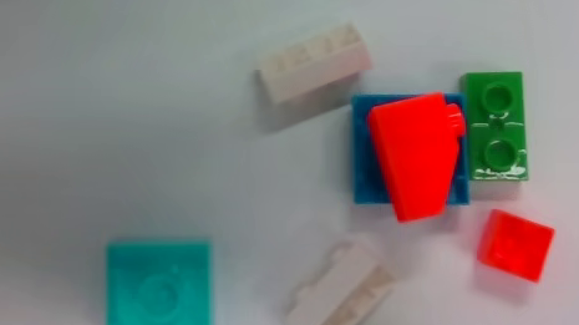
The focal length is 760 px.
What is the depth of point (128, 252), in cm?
22.8
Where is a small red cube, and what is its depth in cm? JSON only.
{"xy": [514, 243], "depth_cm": 21.1}
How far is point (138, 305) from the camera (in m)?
0.226
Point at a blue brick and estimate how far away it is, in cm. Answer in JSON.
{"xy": [157, 280], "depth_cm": 22.6}
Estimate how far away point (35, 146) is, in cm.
24.8
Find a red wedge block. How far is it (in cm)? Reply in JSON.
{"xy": [415, 131], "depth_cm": 20.6}
